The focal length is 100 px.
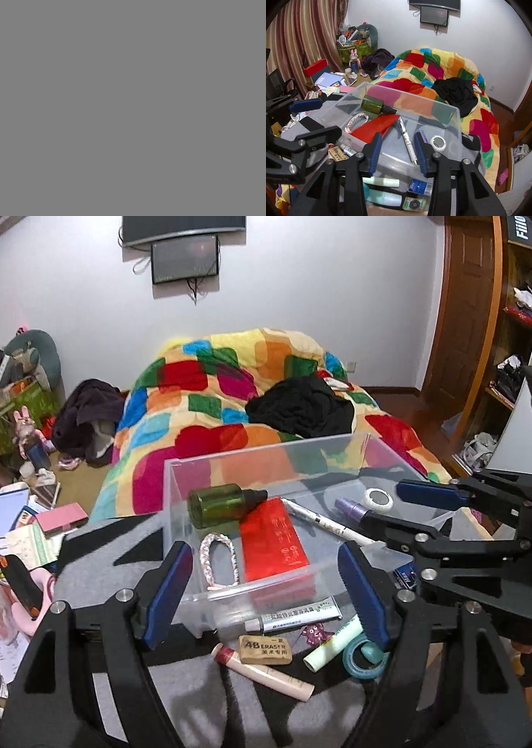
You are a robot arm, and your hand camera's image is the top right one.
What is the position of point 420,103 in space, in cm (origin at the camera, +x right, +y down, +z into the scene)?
(5.6, -1.5, 24.0)

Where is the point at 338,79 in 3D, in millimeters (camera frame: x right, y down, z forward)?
(-492, -258, 752)

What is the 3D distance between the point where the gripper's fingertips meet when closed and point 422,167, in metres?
0.06

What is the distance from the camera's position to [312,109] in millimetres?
123

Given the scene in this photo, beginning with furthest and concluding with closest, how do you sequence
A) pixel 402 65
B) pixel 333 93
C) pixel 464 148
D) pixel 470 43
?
pixel 470 43, pixel 402 65, pixel 333 93, pixel 464 148

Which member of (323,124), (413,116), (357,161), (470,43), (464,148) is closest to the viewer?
(357,161)

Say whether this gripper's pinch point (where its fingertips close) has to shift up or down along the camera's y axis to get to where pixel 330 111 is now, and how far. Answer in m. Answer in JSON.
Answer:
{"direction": "up", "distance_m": 0.034}

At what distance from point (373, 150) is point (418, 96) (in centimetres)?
17.7

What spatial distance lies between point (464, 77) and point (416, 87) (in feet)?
1.54

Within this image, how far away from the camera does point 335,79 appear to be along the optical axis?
742mm

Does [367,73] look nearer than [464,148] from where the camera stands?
No

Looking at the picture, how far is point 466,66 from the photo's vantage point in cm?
61.2

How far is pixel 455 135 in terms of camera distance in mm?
171

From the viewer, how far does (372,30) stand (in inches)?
52.61

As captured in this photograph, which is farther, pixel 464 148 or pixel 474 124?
pixel 474 124

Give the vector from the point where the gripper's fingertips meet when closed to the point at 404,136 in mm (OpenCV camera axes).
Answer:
(16, 21, 92)

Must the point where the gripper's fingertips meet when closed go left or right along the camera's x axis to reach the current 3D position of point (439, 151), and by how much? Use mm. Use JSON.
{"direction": "right", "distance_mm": 85}

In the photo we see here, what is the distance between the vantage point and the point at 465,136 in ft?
0.71

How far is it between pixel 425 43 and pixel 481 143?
1543 millimetres

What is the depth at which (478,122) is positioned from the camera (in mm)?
391

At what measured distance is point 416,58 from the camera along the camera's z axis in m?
0.69

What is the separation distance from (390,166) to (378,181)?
36 mm

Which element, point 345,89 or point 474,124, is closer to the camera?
point 474,124

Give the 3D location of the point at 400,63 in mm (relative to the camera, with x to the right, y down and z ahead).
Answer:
(29, -351, 709)

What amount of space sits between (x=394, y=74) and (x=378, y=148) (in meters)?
0.59

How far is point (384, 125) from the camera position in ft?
0.77

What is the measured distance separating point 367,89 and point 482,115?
581 millimetres
